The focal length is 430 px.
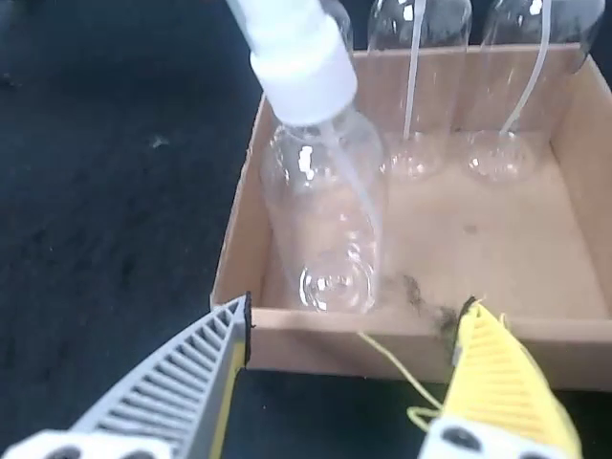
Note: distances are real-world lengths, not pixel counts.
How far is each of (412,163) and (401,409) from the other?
12.8cm

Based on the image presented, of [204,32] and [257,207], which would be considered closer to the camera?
[257,207]

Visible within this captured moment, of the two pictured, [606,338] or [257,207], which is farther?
[257,207]

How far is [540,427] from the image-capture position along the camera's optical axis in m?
0.077

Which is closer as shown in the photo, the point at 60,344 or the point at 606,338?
the point at 606,338

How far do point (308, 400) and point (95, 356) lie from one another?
10.0 cm

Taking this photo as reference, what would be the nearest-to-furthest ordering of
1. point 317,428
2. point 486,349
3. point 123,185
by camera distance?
point 486,349 < point 317,428 < point 123,185

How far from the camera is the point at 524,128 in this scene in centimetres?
22.1

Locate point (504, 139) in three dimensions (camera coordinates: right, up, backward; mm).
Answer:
(109, 45, -228)

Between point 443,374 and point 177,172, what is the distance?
0.178 meters

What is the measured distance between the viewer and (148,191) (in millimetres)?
251

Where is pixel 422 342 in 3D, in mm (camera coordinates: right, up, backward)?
(41, -38, -141)

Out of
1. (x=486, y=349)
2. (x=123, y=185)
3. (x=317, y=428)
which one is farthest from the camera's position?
(x=123, y=185)

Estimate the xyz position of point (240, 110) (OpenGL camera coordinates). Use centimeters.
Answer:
(-3.5, 7.3, -27.7)

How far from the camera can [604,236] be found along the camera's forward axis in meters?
0.185

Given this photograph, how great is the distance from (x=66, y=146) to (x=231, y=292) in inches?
7.13

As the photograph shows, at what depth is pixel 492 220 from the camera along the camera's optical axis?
214 millimetres

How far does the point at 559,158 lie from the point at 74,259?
0.262 m

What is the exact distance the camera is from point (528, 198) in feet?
0.715

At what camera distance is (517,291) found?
193 mm

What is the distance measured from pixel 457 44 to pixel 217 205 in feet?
0.463

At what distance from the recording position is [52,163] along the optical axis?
0.895ft

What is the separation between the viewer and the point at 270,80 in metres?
0.111
